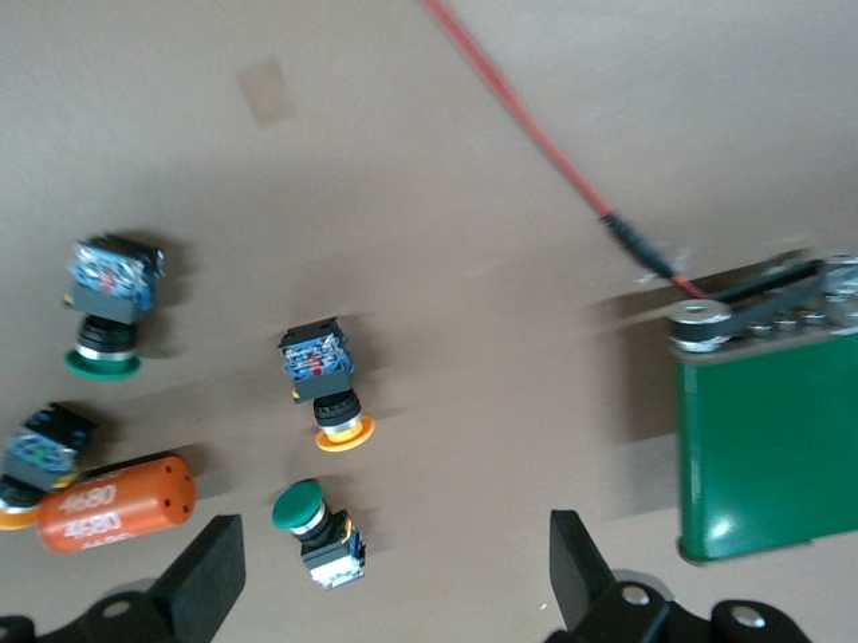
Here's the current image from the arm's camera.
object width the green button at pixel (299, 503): 0.037 m.
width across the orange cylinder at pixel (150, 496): 0.043 m.
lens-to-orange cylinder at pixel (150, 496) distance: 0.327 m.
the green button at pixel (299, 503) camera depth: 0.358 m.
